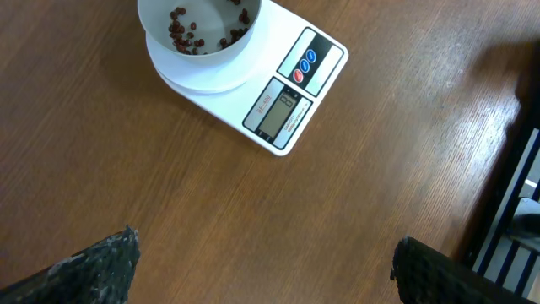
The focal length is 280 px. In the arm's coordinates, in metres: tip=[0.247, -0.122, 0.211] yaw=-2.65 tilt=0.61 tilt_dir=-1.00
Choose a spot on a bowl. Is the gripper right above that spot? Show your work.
Bowl: at (214, 13)
Going straight down, the gripper lands at: (279, 212)
Error right in the picture ≈ -0.073 m
Error up in the picture ≈ 0.218 m
Picture right, in the arm's axes = (cos(yaw), sin(yaw)) = (cos(-2.65), sin(-2.65)) = (-0.882, -0.472)
Picture up, in the arm's axes = (-sin(yaw), cos(yaw)) = (0.472, -0.882)
Move = error right * picture right + error up * picture up = -0.073 * (-0.882, -0.472) + 0.218 * (0.472, -0.882) = (0.167, -0.158) m
Target = tip + move = (0.247, -0.122) + (0.167, -0.158) = (0.414, -0.280) m
Length of the move = sqrt(0.167^2 + (-0.158)^2) = 0.230 m
Lined up (within 0.02 m)? 0.230 >= 0.02, so no
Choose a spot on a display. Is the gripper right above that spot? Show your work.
Display: at (278, 114)
Going straight down, the gripper lands at: (279, 212)
Error right in the picture ≈ -0.001 m
Error up in the picture ≈ 0.111 m
Picture right, in the arm's axes = (cos(yaw), sin(yaw)) = (cos(-2.65), sin(-2.65)) = (-0.882, -0.472)
Picture up, in the arm's axes = (-sin(yaw), cos(yaw)) = (0.472, -0.882)
Move = error right * picture right + error up * picture up = -0.001 * (-0.882, -0.472) + 0.111 * (0.472, -0.882) = (0.053, -0.097) m
Target = tip + move = (0.247, -0.122) + (0.053, -0.097) = (0.300, -0.219) m
Length of the move = sqrt(0.053^2 + (-0.097)^2) = 0.111 m
Lined up (within 0.02 m)? 0.111 >= 0.02, so no
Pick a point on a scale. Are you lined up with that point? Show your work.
Scale: at (261, 91)
Going straight down, the gripper lands at: (279, 212)
Error right in the picture ≈ -0.020 m
Error up in the picture ≈ 0.136 m
Picture right, in the arm's axes = (cos(yaw), sin(yaw)) = (cos(-2.65), sin(-2.65)) = (-0.882, -0.472)
Picture up, in the arm's axes = (-sin(yaw), cos(yaw)) = (0.472, -0.882)
Move = error right * picture right + error up * picture up = -0.020 * (-0.882, -0.472) + 0.136 * (0.472, -0.882) = (0.082, -0.111) m
Target = tip + move = (0.247, -0.122) + (0.082, -0.111) = (0.329, -0.233) m
Length of the move = sqrt(0.082^2 + (-0.111)^2) = 0.138 m
Lined up (within 0.02 m)? 0.138 >= 0.02, so no
